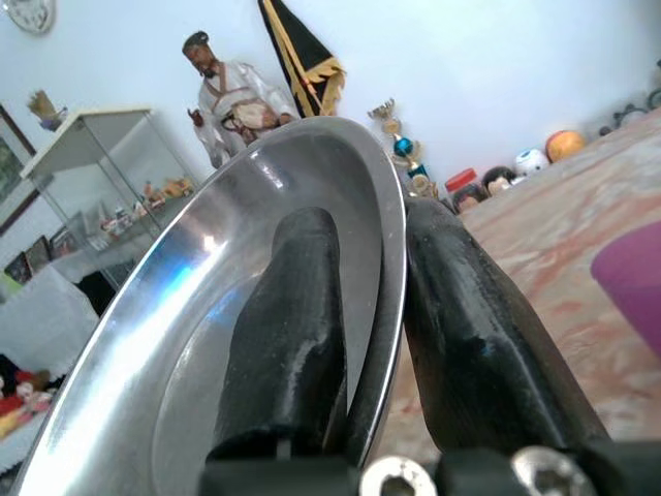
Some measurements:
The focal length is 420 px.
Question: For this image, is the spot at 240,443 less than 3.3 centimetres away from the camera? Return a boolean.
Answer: False

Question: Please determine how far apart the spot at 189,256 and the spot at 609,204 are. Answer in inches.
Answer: About 21 inches.

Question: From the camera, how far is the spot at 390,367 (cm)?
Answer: Somewhere near 7 centimetres.

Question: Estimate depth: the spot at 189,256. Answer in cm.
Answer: Looks like 22 centimetres.

